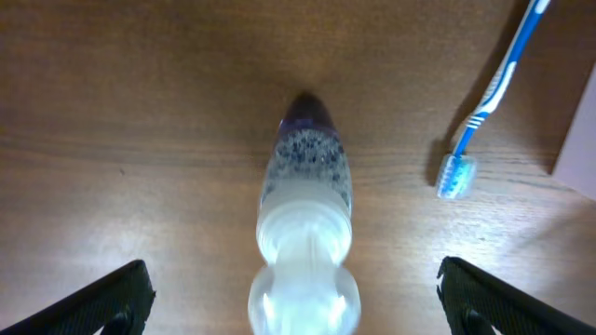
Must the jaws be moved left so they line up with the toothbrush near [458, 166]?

No

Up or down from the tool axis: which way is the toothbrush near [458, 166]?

down

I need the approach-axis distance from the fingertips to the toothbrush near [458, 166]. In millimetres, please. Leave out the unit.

141

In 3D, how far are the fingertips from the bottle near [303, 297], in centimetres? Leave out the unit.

0.7

